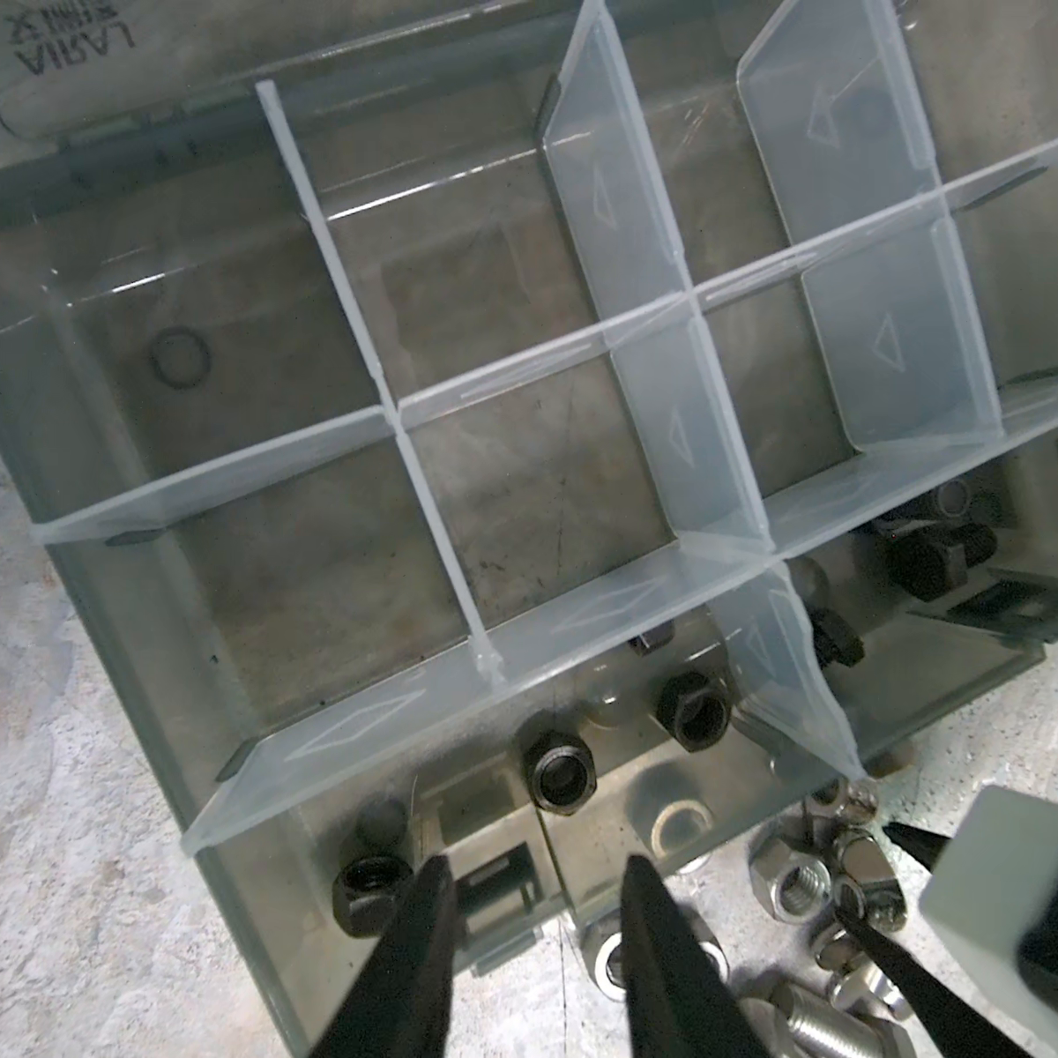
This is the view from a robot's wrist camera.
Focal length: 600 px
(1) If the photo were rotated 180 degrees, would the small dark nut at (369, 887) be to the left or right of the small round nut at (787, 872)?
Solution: right
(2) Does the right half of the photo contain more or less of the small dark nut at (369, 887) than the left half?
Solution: less
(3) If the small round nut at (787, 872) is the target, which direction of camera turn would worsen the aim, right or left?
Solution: left
